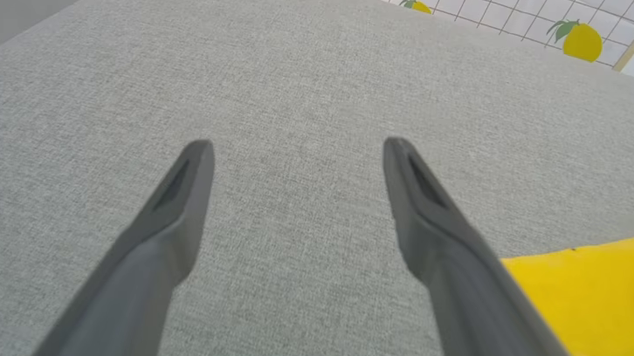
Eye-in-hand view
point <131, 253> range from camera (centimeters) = 7
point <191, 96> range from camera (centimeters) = 24
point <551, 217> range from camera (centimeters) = 24
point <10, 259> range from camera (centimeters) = 17
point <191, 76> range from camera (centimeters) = 26
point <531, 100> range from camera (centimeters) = 32
